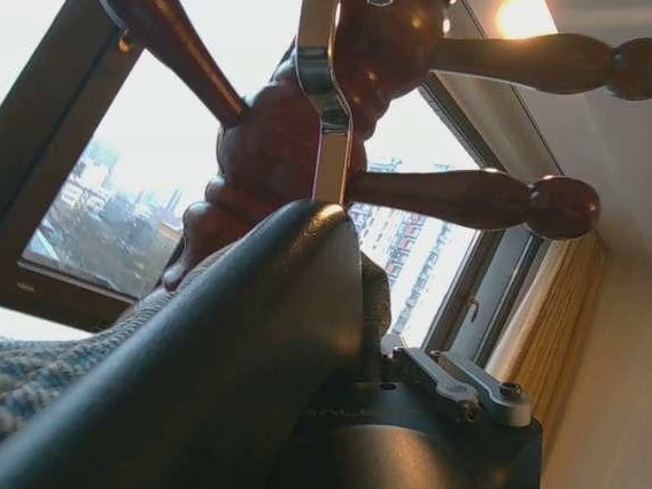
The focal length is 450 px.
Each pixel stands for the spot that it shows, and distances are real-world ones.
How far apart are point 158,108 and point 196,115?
0.110m

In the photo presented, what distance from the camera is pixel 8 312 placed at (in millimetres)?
1099

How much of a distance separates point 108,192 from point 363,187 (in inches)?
45.81

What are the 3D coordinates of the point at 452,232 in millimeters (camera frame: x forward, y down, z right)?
(2125, -55, 595)

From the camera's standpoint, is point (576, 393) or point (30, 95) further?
point (576, 393)

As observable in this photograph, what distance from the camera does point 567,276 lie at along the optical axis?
88.26 inches

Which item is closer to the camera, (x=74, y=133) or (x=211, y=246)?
(x=211, y=246)

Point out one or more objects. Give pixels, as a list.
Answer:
- black clothes hanger (247,342)

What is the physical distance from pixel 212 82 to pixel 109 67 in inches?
42.93

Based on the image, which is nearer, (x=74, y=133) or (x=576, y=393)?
(x=74, y=133)

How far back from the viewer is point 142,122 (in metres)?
1.228

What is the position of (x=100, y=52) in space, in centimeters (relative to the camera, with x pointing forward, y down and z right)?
(110.9, -48.2, -56.6)

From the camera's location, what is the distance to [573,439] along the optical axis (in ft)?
7.309

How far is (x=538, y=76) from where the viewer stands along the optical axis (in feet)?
0.736

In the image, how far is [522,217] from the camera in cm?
20.0

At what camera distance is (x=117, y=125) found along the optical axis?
118.9cm

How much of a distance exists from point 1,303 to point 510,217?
4.115 feet

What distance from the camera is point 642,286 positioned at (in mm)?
2327
